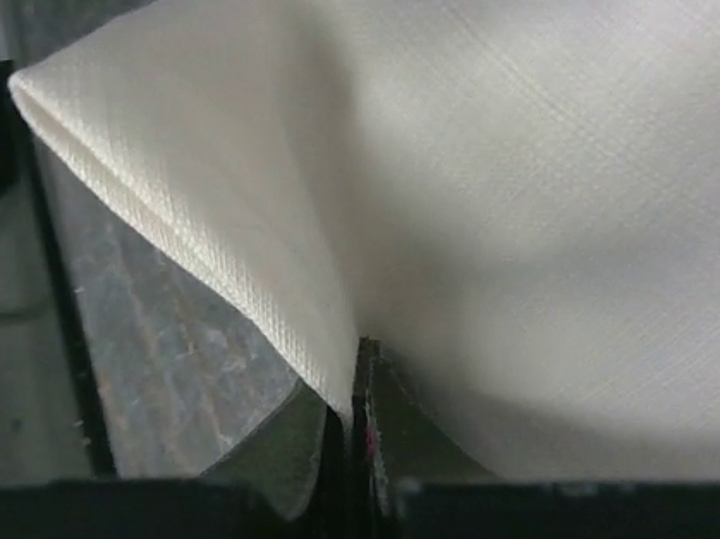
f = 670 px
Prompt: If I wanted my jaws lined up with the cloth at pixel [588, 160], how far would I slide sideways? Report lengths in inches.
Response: Right: 1.4 inches

